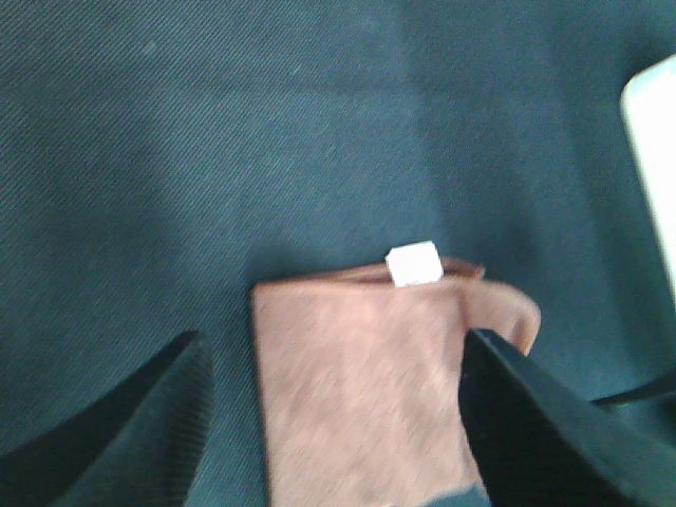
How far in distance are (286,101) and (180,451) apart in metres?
0.233

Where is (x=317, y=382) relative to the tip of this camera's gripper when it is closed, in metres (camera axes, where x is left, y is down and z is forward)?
(0.010, 0.050, 0.158)

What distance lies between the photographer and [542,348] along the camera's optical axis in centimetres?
37.1

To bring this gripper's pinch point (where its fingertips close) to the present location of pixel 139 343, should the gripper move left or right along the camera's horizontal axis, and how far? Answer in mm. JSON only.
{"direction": "left", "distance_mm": 89}

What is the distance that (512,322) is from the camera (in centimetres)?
34.8

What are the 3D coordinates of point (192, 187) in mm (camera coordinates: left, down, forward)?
(72, -22, 264)

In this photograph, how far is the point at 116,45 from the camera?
10.13 inches

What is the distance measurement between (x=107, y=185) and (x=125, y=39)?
0.246 feet

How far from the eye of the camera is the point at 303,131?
30.3cm

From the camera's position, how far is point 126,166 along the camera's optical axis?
0.250 meters

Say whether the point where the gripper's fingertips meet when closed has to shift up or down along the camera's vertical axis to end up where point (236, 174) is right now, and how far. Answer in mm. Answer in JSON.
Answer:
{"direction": "up", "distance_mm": 61}

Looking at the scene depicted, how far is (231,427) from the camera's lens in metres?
0.253

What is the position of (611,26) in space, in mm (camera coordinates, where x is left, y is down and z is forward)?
(-249, -184, 477)

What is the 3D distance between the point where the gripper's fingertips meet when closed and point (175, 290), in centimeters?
15.1

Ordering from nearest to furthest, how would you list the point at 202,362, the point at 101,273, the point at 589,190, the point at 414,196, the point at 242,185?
the point at 202,362, the point at 101,273, the point at 242,185, the point at 414,196, the point at 589,190

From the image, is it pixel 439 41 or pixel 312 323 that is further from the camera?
pixel 439 41

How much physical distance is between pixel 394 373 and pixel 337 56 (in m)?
0.194

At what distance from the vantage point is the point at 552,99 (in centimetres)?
42.2

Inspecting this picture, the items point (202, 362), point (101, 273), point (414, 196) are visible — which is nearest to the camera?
point (202, 362)

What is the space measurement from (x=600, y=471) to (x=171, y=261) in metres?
0.218

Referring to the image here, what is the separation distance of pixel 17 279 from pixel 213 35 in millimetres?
156

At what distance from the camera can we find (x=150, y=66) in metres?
0.264

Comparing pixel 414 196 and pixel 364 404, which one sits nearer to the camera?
pixel 364 404

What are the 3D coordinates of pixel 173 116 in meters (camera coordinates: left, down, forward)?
(0.082, -0.058, 0.266)

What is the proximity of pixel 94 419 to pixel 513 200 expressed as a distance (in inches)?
13.83

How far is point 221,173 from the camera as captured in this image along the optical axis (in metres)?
0.273
